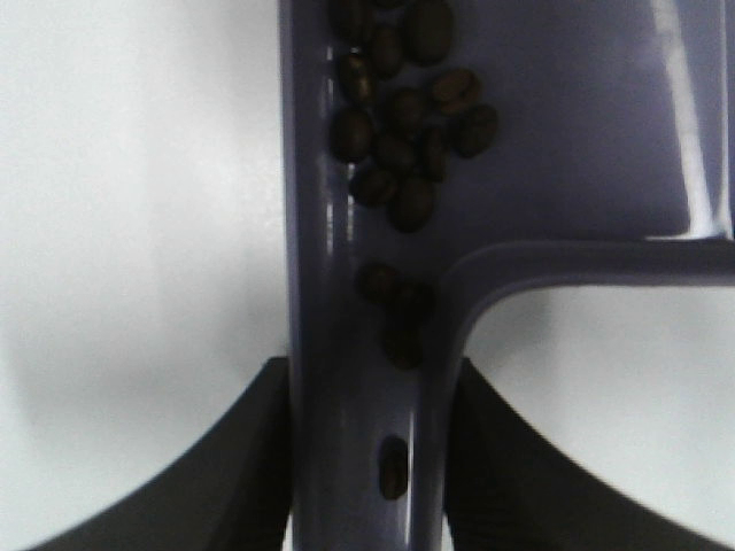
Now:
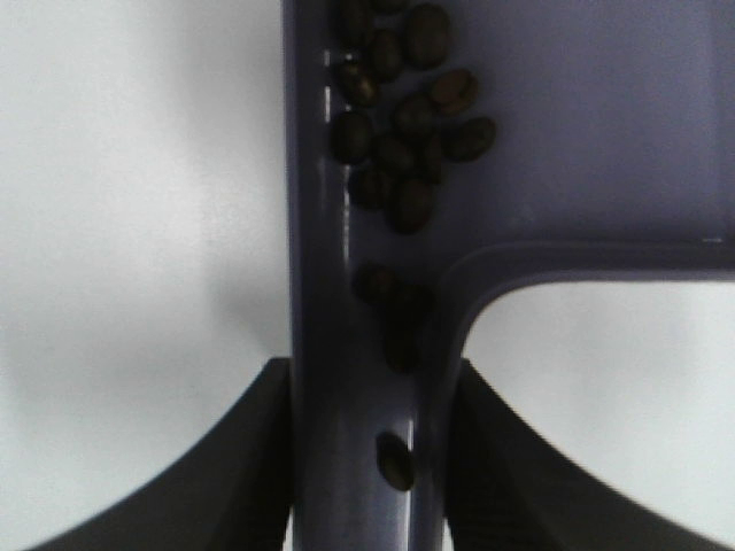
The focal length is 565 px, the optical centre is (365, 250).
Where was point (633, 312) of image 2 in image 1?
out of view
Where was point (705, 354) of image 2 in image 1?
out of view
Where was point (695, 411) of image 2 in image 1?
out of view
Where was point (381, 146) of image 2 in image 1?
moved
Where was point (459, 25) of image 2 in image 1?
moved
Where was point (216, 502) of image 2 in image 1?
on the gripper
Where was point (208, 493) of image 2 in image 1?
on the gripper
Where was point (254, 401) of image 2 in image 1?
on the gripper
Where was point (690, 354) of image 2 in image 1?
out of view
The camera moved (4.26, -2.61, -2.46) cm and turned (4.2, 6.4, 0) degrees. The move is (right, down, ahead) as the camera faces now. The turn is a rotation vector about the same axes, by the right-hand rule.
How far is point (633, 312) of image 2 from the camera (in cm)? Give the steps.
In image 1: out of view, so can't triangulate
Depth ≈ 15.1 cm
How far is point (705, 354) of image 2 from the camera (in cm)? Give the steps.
In image 1: out of view, so can't triangulate
Depth ≈ 15.6 cm
